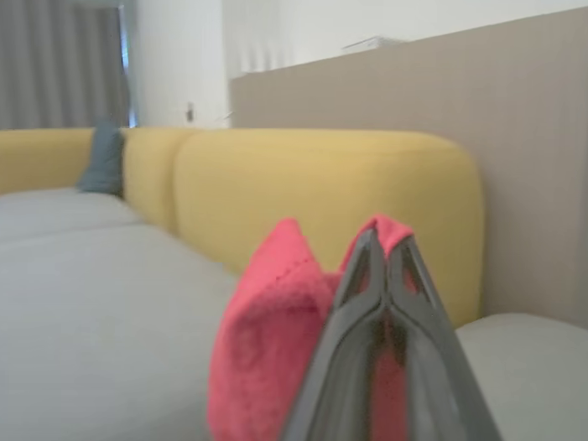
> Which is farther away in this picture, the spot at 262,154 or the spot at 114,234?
spot at 114,234
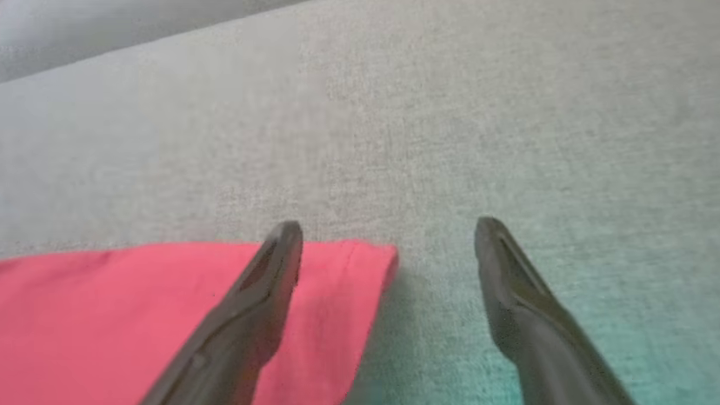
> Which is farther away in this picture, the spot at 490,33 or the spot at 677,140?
spot at 490,33
